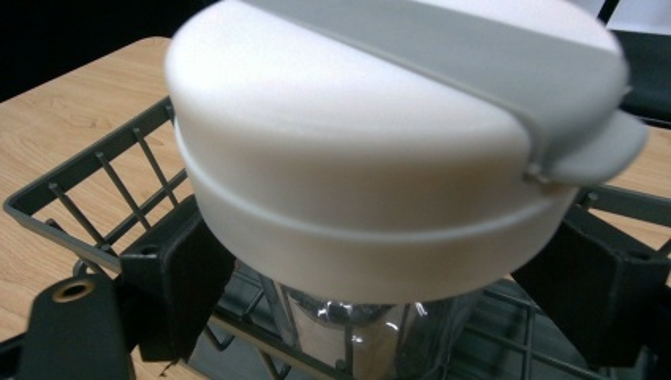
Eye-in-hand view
Give me the depth of the spot at pixel (140, 200).
10.4 inches

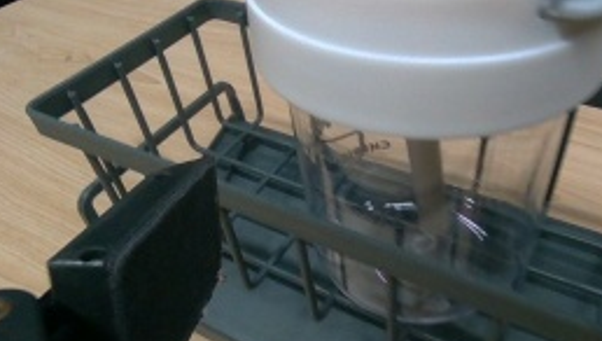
Give me the depth of the spot at pixel (171, 220).
3.1 inches

